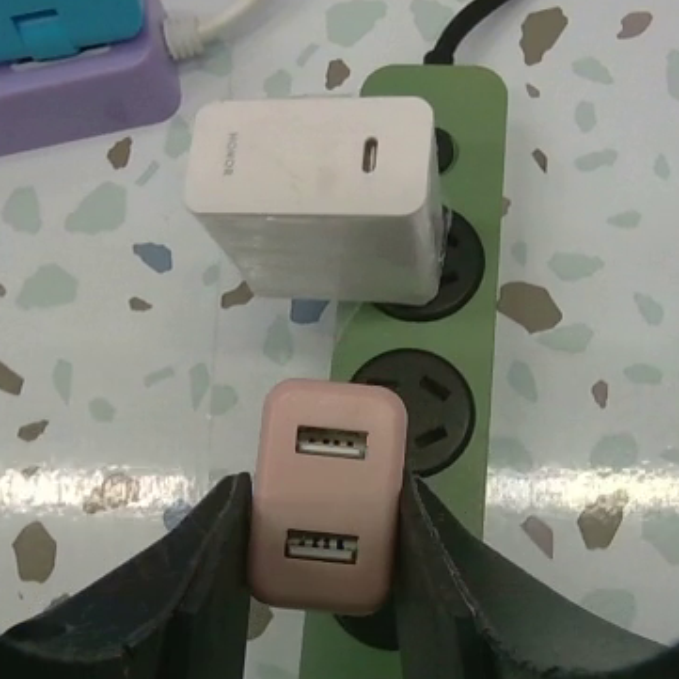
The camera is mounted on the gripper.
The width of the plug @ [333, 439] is 0.025 metres.
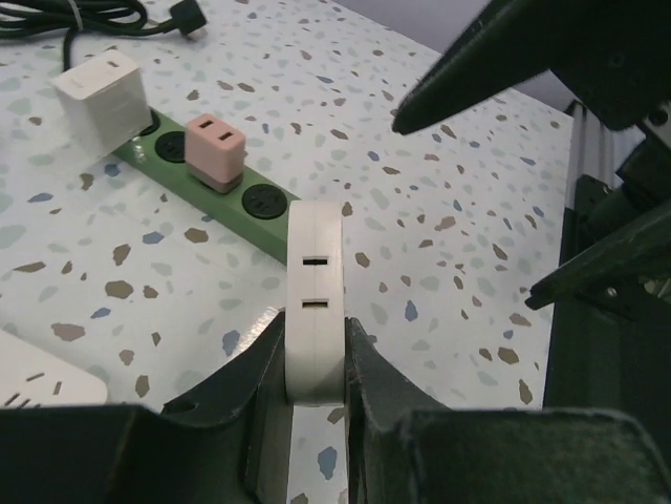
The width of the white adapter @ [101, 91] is 0.057 metres.
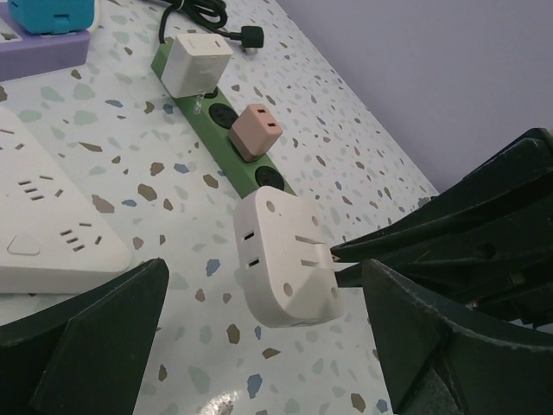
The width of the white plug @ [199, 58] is 0.056 metres.
